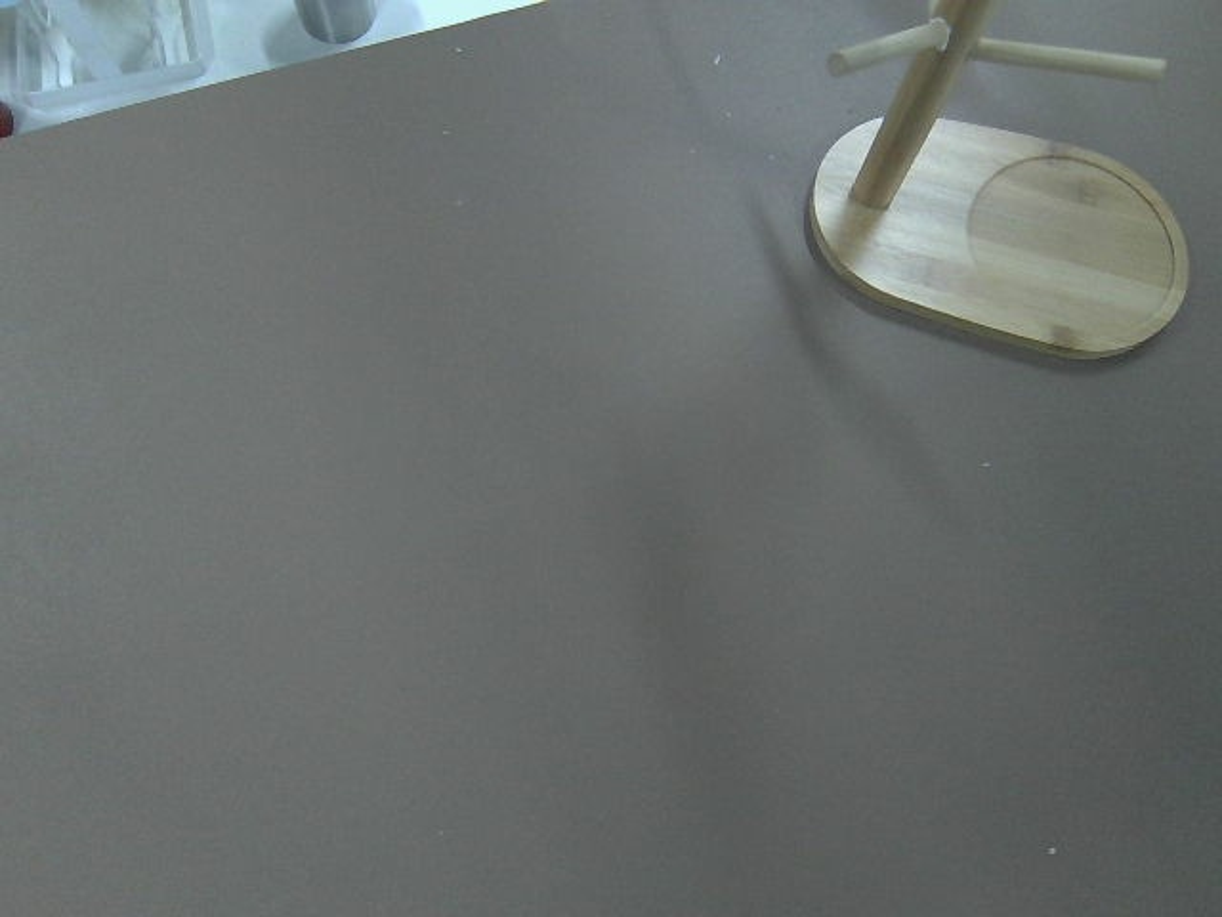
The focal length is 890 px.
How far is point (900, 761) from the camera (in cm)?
42.2
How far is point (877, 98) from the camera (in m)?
0.549
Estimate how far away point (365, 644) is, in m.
0.431
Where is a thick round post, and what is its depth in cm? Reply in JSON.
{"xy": [923, 94], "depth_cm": 42.7}
